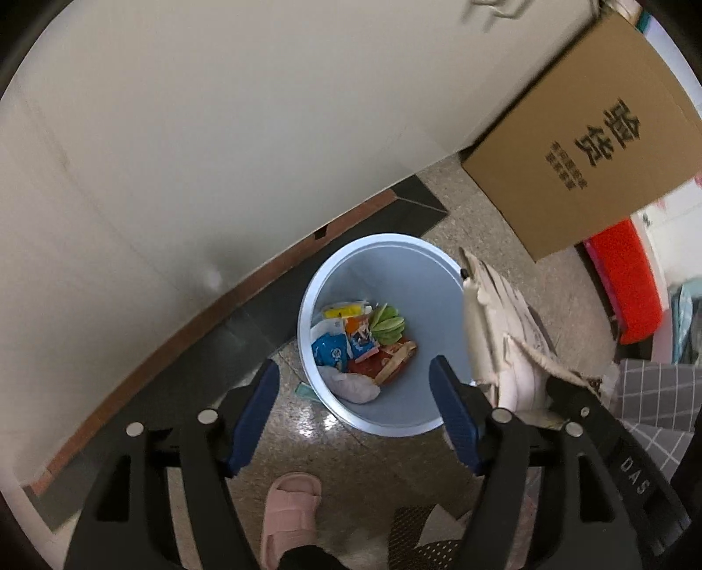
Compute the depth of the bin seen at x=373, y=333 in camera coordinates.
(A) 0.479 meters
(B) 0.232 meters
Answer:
A
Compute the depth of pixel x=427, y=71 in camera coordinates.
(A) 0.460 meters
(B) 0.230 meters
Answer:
B
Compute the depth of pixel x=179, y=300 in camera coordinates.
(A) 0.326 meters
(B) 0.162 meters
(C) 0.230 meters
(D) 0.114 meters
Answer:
A
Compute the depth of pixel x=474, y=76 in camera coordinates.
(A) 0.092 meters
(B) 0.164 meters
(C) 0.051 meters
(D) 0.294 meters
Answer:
D
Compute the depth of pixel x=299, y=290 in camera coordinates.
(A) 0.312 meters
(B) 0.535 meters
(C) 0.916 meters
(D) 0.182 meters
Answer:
B
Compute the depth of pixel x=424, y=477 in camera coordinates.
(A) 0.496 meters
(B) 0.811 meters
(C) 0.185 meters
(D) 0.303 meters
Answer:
A
